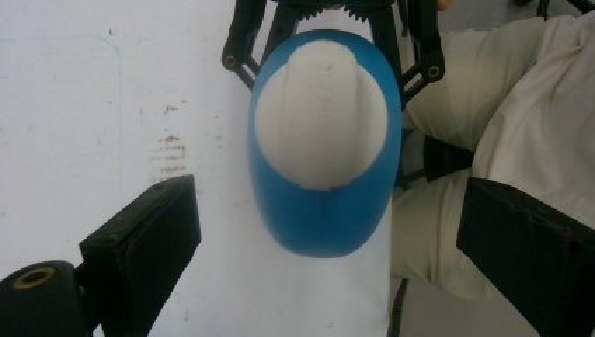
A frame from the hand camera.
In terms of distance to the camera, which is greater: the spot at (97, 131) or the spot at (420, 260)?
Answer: the spot at (420, 260)
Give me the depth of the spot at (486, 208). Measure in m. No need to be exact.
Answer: 0.08 m
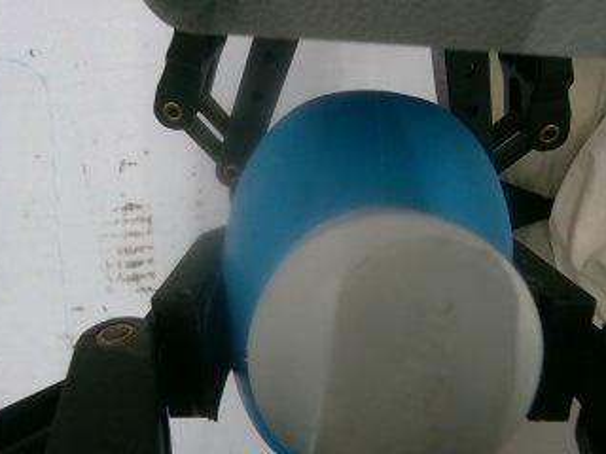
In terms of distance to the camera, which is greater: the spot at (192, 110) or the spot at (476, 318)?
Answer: the spot at (192, 110)
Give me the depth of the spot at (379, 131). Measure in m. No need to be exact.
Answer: 0.07 m
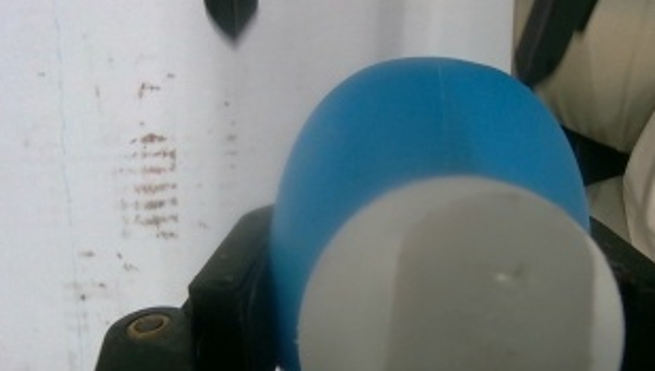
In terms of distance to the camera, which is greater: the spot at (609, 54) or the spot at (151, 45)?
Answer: the spot at (609, 54)
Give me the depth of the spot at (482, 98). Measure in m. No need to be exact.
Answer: 0.08 m
